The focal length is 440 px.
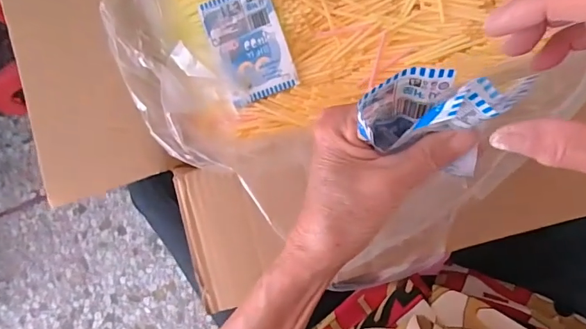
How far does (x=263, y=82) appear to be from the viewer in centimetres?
41.9

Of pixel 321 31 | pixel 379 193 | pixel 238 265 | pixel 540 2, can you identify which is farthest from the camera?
pixel 321 31

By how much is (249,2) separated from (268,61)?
6.1 cm

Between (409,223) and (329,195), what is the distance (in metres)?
0.121

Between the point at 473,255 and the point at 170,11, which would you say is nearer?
the point at 170,11

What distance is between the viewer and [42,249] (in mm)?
1224

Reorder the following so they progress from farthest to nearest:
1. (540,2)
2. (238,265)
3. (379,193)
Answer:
1. (238,265)
2. (379,193)
3. (540,2)

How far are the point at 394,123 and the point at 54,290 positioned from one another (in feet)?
4.087

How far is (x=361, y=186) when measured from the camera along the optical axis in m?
0.236

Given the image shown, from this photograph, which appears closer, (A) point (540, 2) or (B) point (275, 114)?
(A) point (540, 2)

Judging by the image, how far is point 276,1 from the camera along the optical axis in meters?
0.423

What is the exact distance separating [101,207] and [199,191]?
0.904 meters

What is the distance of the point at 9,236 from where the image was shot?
122.5cm

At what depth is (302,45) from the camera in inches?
16.87

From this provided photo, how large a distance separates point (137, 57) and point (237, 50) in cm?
9.2

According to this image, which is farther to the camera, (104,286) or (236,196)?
(104,286)

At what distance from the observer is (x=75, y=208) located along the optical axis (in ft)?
3.970

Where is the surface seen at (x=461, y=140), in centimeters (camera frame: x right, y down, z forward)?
(9.2, -1.3, 23.2)

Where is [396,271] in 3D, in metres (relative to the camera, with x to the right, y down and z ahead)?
(0.085, 0.087, 0.349)

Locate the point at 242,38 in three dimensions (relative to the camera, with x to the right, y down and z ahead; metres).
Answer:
(-0.047, -0.120, 0.421)

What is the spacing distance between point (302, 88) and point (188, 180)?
13.6 centimetres

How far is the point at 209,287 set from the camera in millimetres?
390

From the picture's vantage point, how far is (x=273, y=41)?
1.363ft
